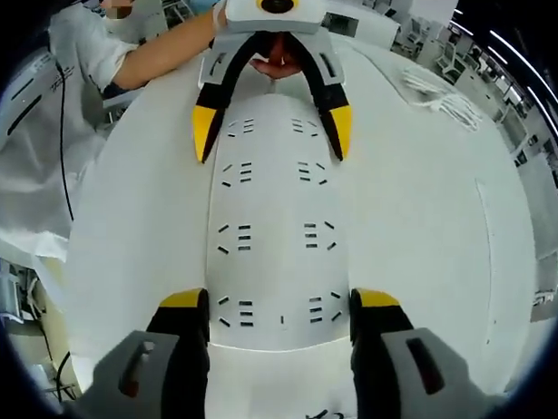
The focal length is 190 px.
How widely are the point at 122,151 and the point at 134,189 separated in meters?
0.07

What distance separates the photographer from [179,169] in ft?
0.52

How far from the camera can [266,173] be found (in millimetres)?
123

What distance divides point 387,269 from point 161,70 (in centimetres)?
40.9

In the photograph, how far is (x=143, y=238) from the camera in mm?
134

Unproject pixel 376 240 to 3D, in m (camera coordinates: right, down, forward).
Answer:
(0.080, 0.026, 0.143)

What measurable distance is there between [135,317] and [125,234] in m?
0.08

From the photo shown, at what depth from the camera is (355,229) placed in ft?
0.48

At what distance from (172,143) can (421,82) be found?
41.0cm

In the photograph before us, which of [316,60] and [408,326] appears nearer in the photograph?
[408,326]

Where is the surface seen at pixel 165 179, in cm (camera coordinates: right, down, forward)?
(-10.6, -2.8, 15.5)

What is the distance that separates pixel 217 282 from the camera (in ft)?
0.34

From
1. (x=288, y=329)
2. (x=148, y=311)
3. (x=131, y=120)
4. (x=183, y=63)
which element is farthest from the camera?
(x=183, y=63)

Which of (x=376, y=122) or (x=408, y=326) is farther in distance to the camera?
(x=376, y=122)

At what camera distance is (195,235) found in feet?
0.46

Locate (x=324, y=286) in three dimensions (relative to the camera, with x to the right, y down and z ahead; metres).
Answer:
(0.026, 0.044, 0.102)

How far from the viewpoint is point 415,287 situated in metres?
0.13

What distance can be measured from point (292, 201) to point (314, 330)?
78 millimetres

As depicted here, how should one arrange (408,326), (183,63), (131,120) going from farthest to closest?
(183,63), (131,120), (408,326)

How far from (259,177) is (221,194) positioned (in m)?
0.03

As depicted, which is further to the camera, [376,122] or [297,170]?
[376,122]

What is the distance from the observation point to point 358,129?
0.19 metres

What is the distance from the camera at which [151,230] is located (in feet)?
0.45
